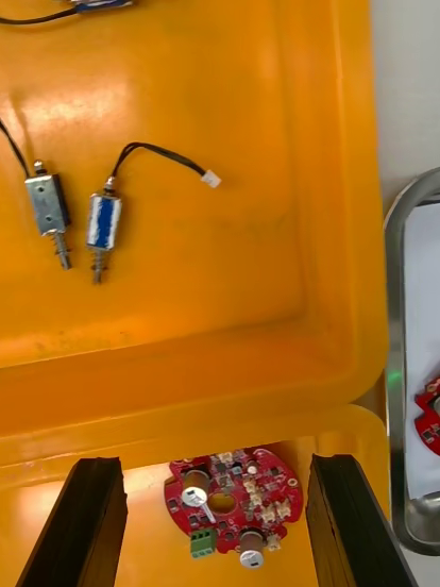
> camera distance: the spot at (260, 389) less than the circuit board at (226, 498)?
yep
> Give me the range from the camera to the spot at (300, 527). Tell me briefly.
Looks like 307 mm.
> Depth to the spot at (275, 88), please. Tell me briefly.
217 mm.
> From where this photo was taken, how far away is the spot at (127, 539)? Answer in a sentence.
The camera is 296 mm from the spot at (127, 539).
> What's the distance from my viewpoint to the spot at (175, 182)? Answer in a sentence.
Its depth is about 227 mm.
